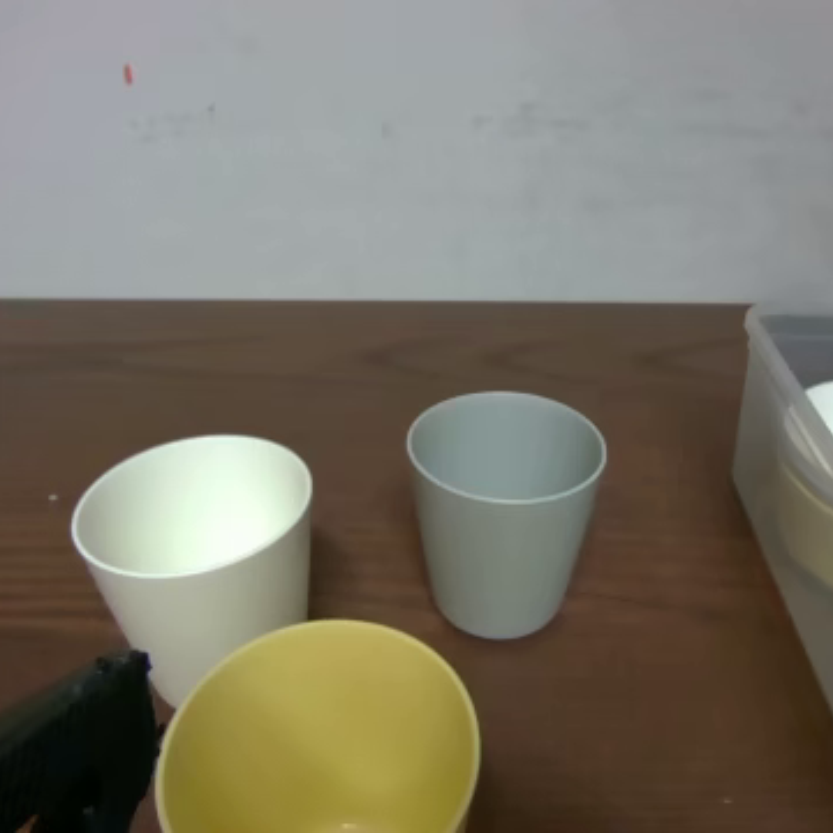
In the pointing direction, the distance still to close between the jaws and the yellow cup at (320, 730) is 9.0 centimeters.
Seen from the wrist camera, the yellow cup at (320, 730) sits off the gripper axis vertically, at 11.1 centimeters down.
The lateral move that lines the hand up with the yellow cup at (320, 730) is 5.3 centimeters to the left.
